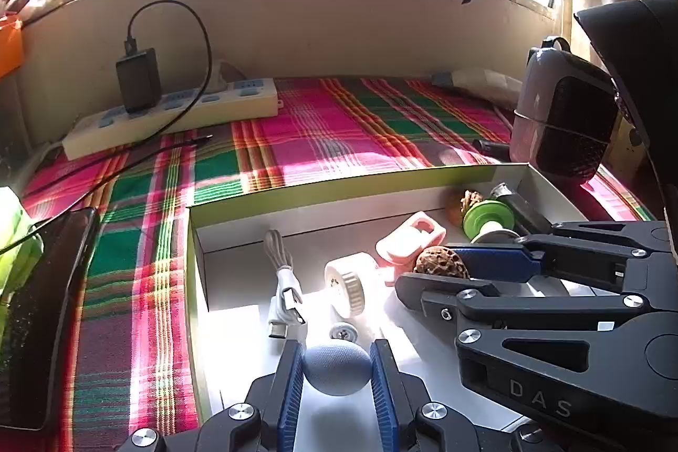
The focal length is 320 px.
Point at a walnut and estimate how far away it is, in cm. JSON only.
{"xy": [440, 263], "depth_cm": 14.9}
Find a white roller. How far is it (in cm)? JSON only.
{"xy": [348, 284], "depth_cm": 13.6}
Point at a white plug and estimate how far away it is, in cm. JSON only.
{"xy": [284, 301], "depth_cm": 14.1}
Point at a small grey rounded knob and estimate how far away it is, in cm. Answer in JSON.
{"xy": [336, 367], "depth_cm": 10.7}
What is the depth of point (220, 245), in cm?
17.3
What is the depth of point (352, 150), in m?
0.26
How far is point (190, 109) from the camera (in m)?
0.28
